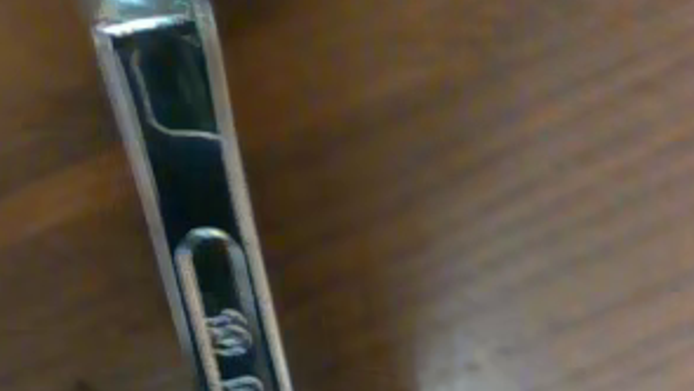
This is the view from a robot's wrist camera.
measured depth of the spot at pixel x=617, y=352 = 3.8 in
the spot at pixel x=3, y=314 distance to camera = 3.2 in
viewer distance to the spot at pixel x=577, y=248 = 3.6 in
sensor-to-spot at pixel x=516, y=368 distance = 3.7 in
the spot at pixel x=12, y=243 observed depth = 3.1 in
